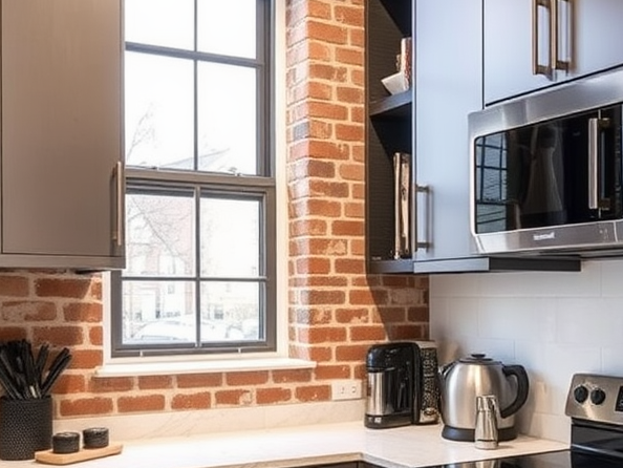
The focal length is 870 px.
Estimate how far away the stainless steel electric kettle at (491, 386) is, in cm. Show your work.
Edges: (440, 396), (528, 396)
True size ≈ 29.2 cm
Size in pixels = 528 - 440 = 88 px
Distance from the camera = focal length · true size / size in pixels = 870 · 29.2 / 88 = 288.7 cm
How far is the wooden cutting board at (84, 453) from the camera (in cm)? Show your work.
Edges: (34, 459), (121, 452)
True size ≈ 25.7 cm
Size in pixels = √((121 - 34)² + (459 - 452)²) = 87 px
Distance from the camera = focal length · true size / size in pixels = 870 · 25.7 / 87 = 257.0 cm
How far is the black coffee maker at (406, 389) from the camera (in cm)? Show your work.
Edges: (401, 341), (401, 426)
True size ≈ 31.1 cm
Size in pixels = 426 - 341 = 85 px
Distance from the camera = focal length · true size / size in pixels = 870 · 31.1 / 85 = 318.3 cm
